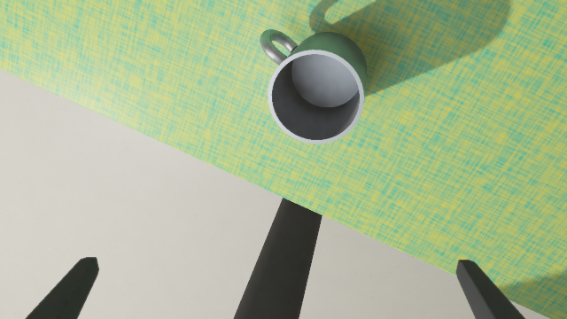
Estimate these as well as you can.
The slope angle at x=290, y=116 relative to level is 90°.
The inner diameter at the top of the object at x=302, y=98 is 71 millimeters.
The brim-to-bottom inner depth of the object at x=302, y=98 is 92 millimeters.
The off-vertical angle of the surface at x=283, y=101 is 0°.
